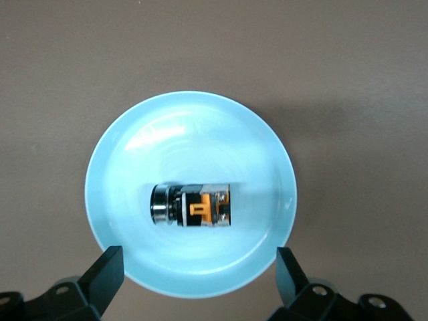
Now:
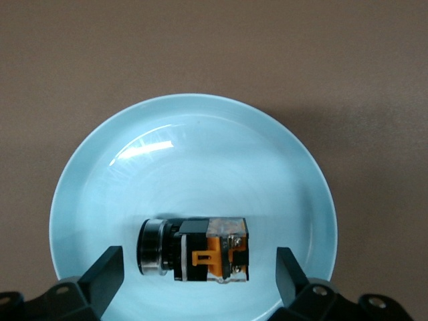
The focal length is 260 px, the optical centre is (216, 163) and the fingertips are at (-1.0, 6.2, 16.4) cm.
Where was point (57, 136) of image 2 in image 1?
[87, 124]
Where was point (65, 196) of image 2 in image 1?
[96, 169]
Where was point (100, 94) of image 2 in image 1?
[119, 91]
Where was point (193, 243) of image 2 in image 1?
[190, 199]
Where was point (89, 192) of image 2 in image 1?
[112, 167]
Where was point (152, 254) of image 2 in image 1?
[161, 209]
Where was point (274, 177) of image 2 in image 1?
[252, 154]
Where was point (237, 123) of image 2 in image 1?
[223, 113]
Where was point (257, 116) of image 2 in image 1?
[237, 107]
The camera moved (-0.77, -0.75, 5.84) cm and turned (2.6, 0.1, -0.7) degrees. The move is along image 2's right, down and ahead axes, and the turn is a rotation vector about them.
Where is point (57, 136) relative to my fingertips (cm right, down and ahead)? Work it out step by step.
In image 1: (87, 124)
Lens distortion: small
Corrected for the turn = (87, 124) rotated by (-2.6, -0.1, 0.7) degrees = (88, 134)
Parallax in x = 88 − 57 = 31 px
Pixels from centre = 88 − 216 = -128 px
Depth = (focal length × move right − pixels from centre × move ahead) / parallax = (260 × (-0.77) − (-128) × 5.84) / 31 = (-200.2 − (-747.52)) / 31 = 547.32 / 31 = 17.7 cm
Right of the camera = (x − centre x) × depth / focal length = (57 − 216) × 17.7 / 260 = -10.8 cm
Down from the camera = (y − centre y) × depth / focal length = (136 − 163) × 17.7 / 260 = -1.8 cm
From the fingertips = (right, down, depth) − fingertips = (-10.8, -1.8, 17.7) − (-1.0, 6.2, 16.4) = (-9.8, -8.0, 1.3) cm
Between the fingers? no
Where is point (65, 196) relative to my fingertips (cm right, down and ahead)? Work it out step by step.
In image 1: (96, 169)
Lens distortion: small
Corrected for the turn = (96, 169) rotated by (-2.6, -0.1, 0.7) degrees = (95, 179)
Parallax in x = 95 − 65 = 30 px
Pixels from centre = 95 − 216 = -121 px
Depth = (focal length × move right − pixels from centre × move ahead) / parallax = (260 × (-0.77) − (-121) × 5.84) / 30 = (-200.2 − (-706.64)) / 30 = 506.44 / 30 = 16.9 cm
Right of the camera = (x − centre x) × depth / focal length = (65 − 216) × 16.9 / 260 = -9.8 cm
Down from the camera = (y − centre y) × depth / focal length = (196 − 163) × 16.9 / 260 = 2.1 cm
From the fingertips = (right, down, depth) − fingertips = (-9.8, 2.1, 16.9) − (-1.0, 6.2, 16.4) = (-8.8, -4.1, 0.5) cm
Between the fingers? no
